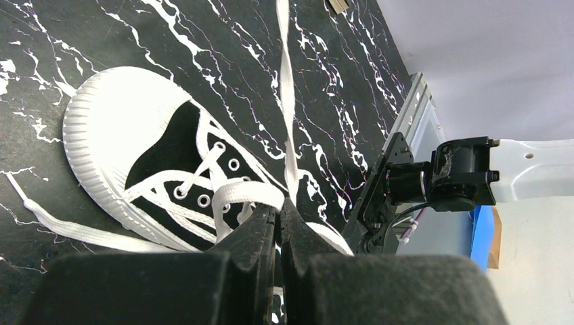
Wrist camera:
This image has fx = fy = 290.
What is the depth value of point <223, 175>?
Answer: 8.0 inches
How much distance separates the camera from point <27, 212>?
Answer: 6.7 inches
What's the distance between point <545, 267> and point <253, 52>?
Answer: 102.0 inches
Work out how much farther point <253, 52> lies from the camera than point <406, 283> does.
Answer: 10.8 inches
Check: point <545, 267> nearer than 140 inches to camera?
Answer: yes
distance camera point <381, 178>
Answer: 17.6 inches
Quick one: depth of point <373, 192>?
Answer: 16.9 inches
